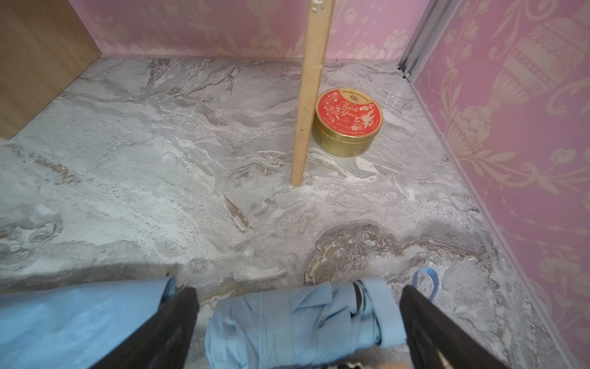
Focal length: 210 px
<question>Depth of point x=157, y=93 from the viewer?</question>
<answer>33.9 cm.</answer>
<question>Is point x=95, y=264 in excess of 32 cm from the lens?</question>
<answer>No.</answer>
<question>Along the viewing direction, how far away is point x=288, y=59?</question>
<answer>Point x=288, y=59 sits about 41.8 cm away.</answer>
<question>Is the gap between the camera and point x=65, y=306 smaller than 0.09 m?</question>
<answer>No.</answer>
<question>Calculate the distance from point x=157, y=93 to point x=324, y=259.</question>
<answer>My estimate is 35.4 cm.</answer>
